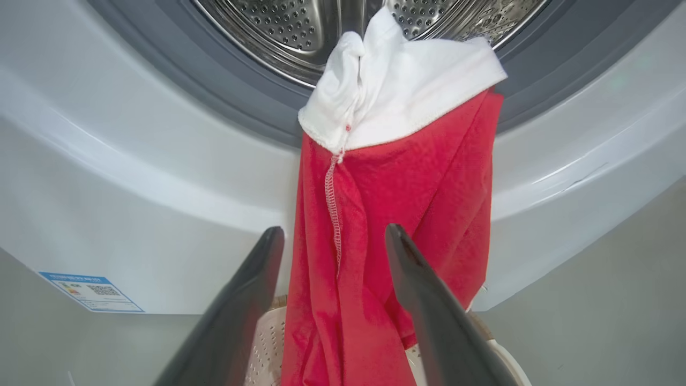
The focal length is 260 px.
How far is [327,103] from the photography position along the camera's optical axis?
0.168 m

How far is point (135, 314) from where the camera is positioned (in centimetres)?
35.0

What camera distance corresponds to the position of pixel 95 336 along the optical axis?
0.328 metres

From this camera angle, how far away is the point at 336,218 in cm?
19.2

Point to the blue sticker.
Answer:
[91, 290]

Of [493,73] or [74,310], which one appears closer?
[493,73]

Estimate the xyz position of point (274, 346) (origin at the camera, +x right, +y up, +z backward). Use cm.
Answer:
(-7.6, -15.9, -28.5)

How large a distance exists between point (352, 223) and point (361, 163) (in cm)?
4.4

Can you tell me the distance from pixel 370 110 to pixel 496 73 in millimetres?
83

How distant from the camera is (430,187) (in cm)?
19.0

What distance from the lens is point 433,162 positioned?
0.603 ft

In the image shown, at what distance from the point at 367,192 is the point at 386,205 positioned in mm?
18

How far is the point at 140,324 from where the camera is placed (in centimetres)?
34.6

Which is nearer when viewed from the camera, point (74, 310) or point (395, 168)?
point (395, 168)

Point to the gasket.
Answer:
[241, 106]

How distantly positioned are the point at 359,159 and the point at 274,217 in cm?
10.1

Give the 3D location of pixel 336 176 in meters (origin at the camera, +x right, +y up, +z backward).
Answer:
(-0.005, 0.019, -0.182)

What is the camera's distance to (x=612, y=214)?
19.5 centimetres
